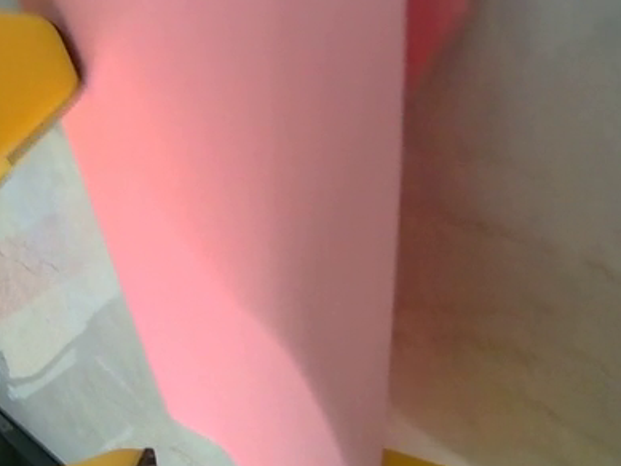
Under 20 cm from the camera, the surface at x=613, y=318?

yes

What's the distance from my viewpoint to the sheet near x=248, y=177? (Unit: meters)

0.10 m

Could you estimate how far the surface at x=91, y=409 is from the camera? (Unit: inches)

9 in

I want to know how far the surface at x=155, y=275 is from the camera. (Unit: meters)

0.14 m

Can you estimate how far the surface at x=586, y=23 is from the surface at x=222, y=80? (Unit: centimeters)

5 cm

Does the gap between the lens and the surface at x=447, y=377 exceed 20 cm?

no

